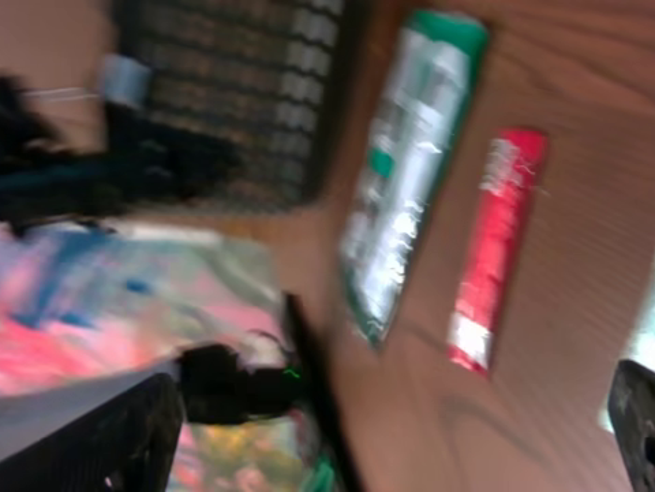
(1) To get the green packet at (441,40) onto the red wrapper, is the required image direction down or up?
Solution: down
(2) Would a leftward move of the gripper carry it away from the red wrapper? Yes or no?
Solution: yes
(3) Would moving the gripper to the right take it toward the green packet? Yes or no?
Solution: yes
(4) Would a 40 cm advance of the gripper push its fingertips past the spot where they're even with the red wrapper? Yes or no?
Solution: yes
